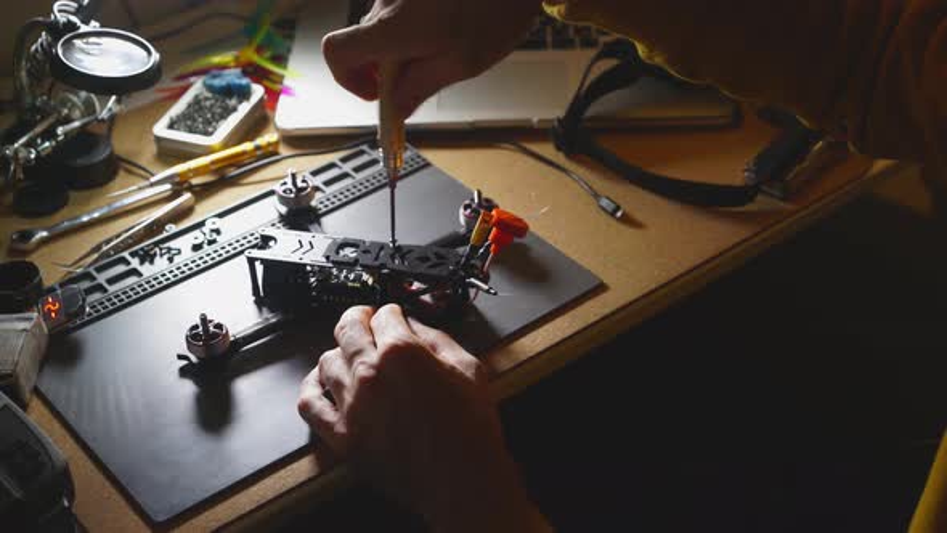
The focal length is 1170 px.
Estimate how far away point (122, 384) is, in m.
0.68
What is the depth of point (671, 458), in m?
0.98
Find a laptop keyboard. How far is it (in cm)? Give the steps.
Location: (562, 36)
Edge pixels: (520, 42), (610, 34)
Size in the image = √((610 - 520)² + (42 - 34)²) = 90 px
Real size ≈ 7.3 cm
Depth = focal length · real size / size in the image = 1170 · 7.3 / 90 = 94.9 cm
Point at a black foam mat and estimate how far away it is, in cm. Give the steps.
Location: (260, 387)
Edge pixels: (73, 431), (540, 238)
Size in the image = √((540 - 73)² + (431 - 238)²) = 505 px
Real size ≈ 29.2 cm
Depth = focal length · real size / size in the image = 1170 · 29.2 / 505 = 67.7 cm
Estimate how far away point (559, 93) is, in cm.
89.1
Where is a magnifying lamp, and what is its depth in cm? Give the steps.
Location: (105, 61)
Edge pixels: (52, 58), (159, 66)
Size in the image = √((159 - 52)² + (66 - 58)²) = 107 px
Real size ≈ 7.0 cm
Depth = focal length · real size / size in the image = 1170 · 7.0 / 107 = 76.5 cm
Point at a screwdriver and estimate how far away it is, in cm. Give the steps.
Location: (390, 135)
Edge pixels: (387, 63), (395, 248)
Size in the image = √((395 - 387)² + (248 - 63)²) = 185 px
Real size ≈ 10.7 cm
Depth = focal length · real size / size in the image = 1170 · 10.7 / 185 = 67.7 cm
